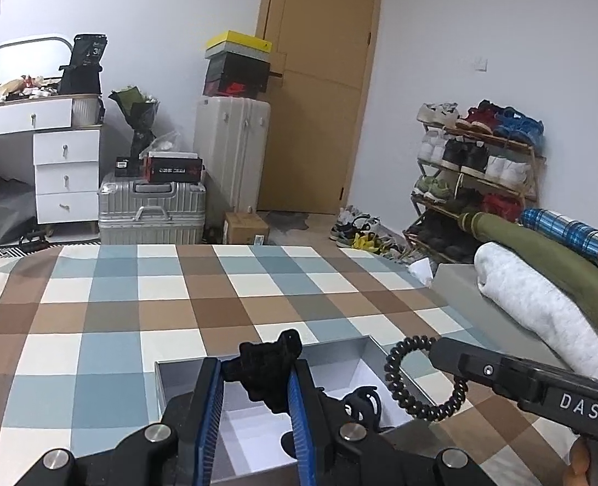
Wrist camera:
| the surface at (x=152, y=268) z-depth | 44.6 centimeters |
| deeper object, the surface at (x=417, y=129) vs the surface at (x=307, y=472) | the surface at (x=417, y=129) |
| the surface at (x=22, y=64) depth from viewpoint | 119.9 centimeters |
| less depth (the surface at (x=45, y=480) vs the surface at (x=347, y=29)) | the surface at (x=45, y=480) |
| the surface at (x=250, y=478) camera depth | 13.6 centimeters |
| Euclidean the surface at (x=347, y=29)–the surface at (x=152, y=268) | 236.7 centimeters |
